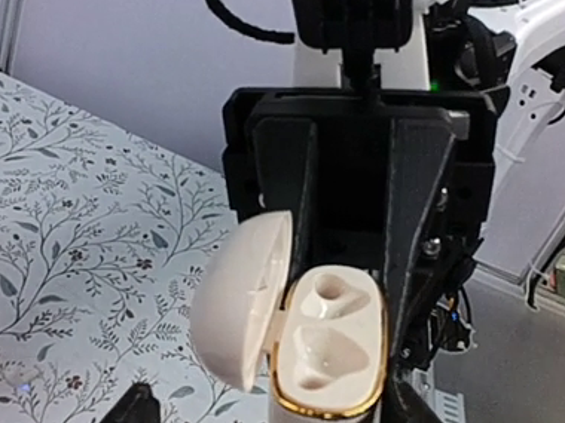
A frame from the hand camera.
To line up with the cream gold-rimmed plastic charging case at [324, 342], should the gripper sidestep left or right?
Right

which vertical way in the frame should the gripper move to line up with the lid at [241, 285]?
Up

